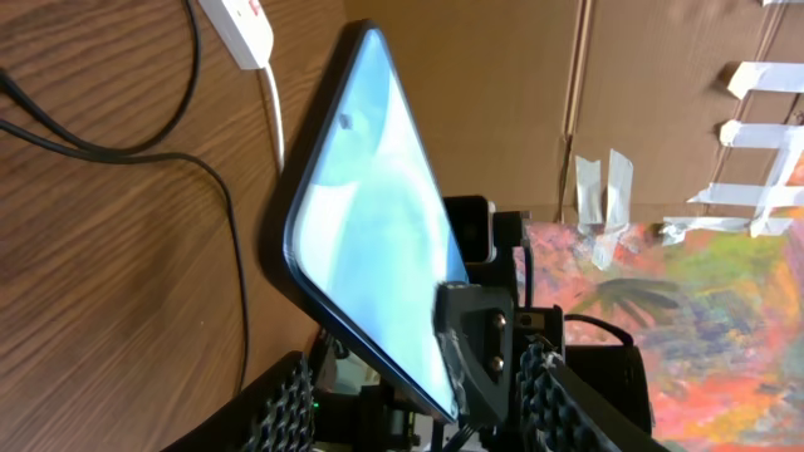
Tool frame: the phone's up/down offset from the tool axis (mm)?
Up 24 mm.

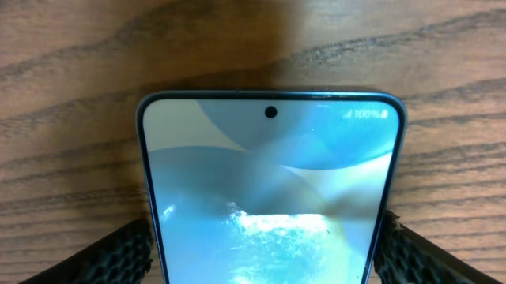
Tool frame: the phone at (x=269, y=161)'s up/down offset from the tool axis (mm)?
Up 33 mm.

